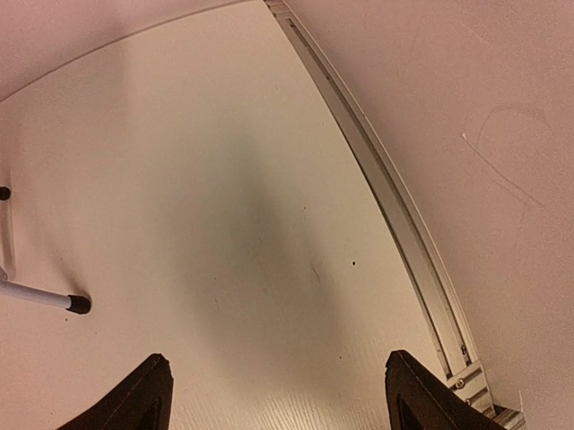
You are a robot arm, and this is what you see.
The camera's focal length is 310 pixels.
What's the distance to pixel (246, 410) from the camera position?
About 26 centimetres
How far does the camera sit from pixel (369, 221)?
About 32 centimetres
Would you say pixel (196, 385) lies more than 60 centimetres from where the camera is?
No
